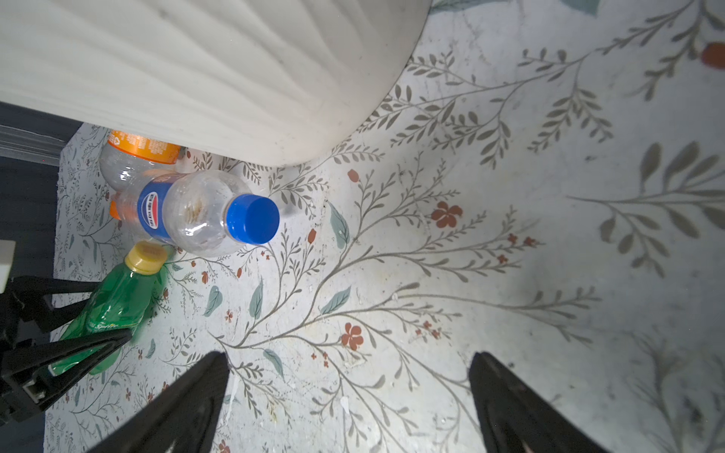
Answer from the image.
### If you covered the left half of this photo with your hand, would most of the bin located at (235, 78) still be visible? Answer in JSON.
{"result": "no"}

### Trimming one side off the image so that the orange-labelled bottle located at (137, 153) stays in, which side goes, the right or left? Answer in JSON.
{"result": "right"}

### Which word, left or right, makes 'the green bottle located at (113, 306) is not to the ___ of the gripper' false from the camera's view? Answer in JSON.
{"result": "left"}

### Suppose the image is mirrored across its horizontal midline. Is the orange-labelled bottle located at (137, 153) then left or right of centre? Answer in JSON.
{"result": "left"}

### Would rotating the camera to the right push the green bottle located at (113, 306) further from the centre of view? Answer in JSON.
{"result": "yes"}

